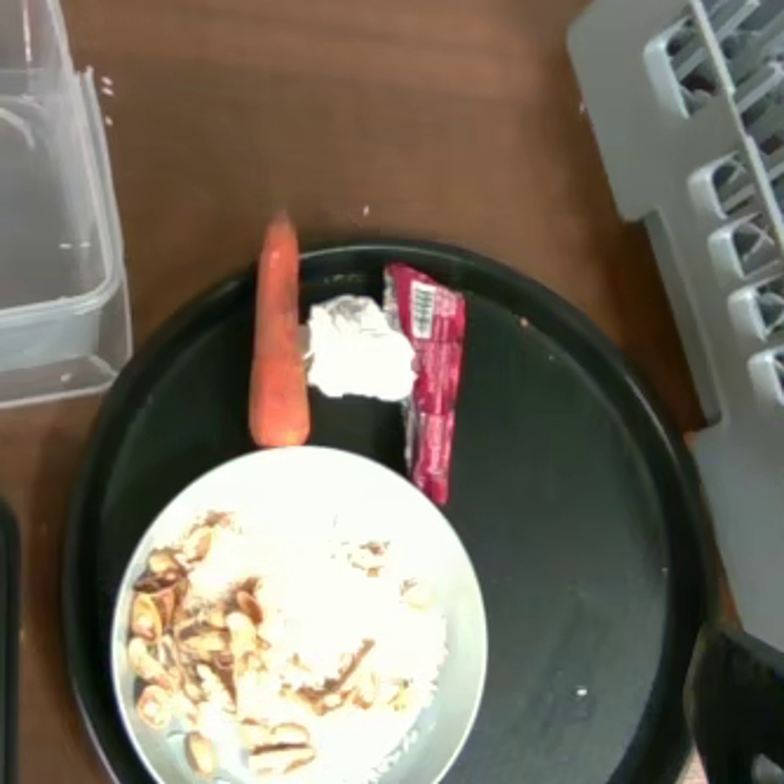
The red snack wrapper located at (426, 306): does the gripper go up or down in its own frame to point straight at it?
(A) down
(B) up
A
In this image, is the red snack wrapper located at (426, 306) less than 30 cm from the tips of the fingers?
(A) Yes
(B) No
B
